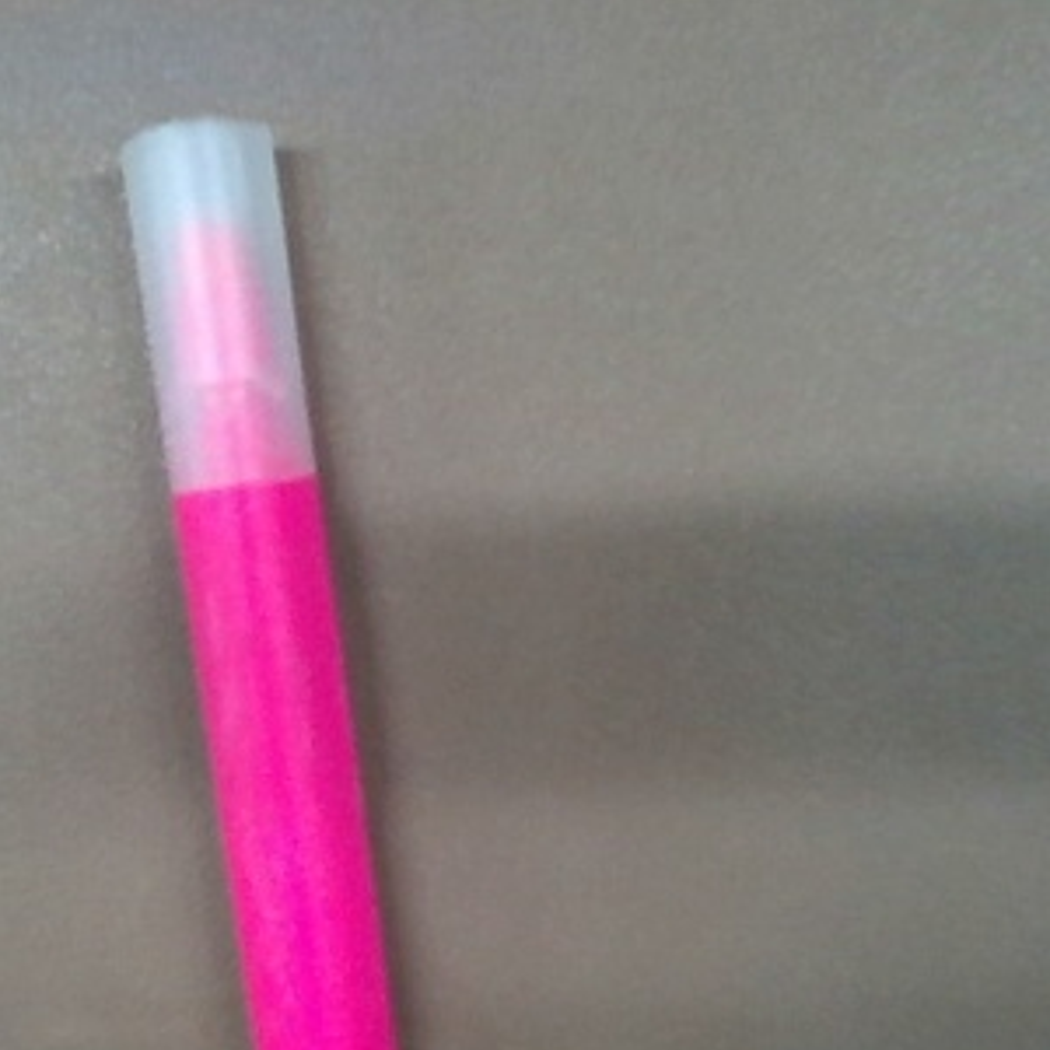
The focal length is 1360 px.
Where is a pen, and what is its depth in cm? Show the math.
Location: (201, 176)
Edge pixels: (208, 747), (350, 727)
Size in pixels = √((350 − 208)² + (747 − 727)²) = 143 px
True size ≈ 1.4 cm
Depth = focal length × true size ÷ size in pixels = 1360 × 1.4 ÷ 143 = 13.3 cm
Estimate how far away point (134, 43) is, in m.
0.138
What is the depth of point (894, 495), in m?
0.140
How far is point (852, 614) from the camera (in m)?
0.142
